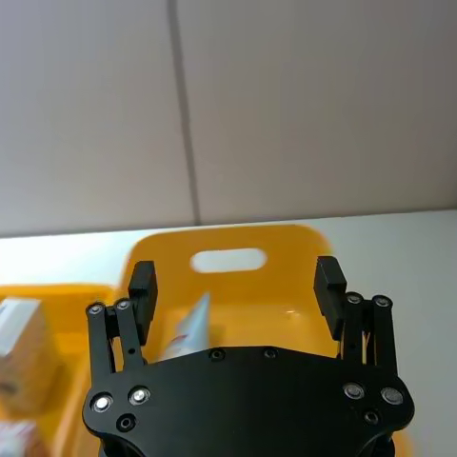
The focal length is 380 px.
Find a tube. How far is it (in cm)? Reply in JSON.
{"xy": [191, 328], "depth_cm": 36.8}
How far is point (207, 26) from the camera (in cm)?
40.9
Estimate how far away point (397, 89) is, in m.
0.456
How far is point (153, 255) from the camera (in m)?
0.395
